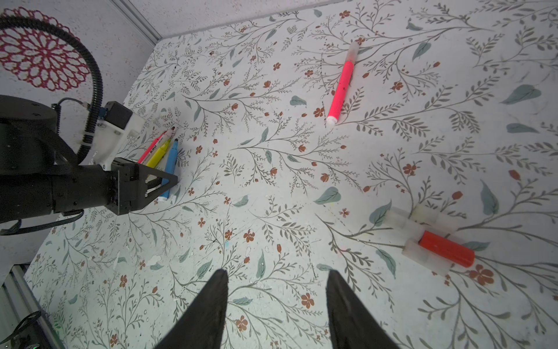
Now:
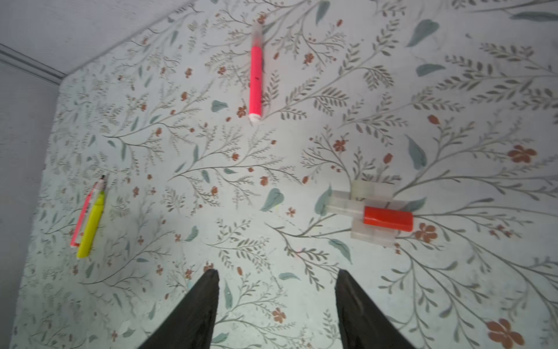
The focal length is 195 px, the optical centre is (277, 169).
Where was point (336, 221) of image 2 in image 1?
[388, 235]
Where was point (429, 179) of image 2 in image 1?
[497, 227]
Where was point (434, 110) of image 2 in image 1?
[517, 166]
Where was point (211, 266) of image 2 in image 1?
[252, 235]
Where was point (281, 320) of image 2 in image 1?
[308, 305]
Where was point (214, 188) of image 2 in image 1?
[274, 169]
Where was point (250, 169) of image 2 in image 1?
[314, 163]
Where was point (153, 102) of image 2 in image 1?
[236, 81]
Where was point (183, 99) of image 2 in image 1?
[265, 86]
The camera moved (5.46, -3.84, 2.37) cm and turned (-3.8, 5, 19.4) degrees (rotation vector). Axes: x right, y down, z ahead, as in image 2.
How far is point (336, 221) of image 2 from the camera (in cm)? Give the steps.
Match in image 1: (388, 235)
Lens distortion: small
Corrected for the turn = (388, 235) rotated by (3.8, -5, -19.4) degrees = (378, 183)
Disparity in x = 378 - 336 = 42 px
Pixels from centre = 378 - 277 = 101 px
Depth = (focal length * move right - pixels from centre * move ahead) / disparity = (195 * 5.46 - 101 * 2.37) / 42 = (1064.7 - 239.37) / 42 = 825.33 / 42 = 19.7 cm
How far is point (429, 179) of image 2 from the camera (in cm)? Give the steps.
Match in image 1: (497, 227)
Lens distortion: small
Corrected for the turn = (497, 227) rotated by (3.8, -5, -19.4) degrees = (465, 143)
Disparity in x = 465 - 429 = 36 px
Pixels from centre = 465 - 277 = 188 px
Depth = (focal length * move right - pixels from centre * move ahead) / disparity = (195 * 5.46 - 188 * 2.37) / 36 = (1064.7 - 445.56) / 36 = 619.14 / 36 = 17.2 cm
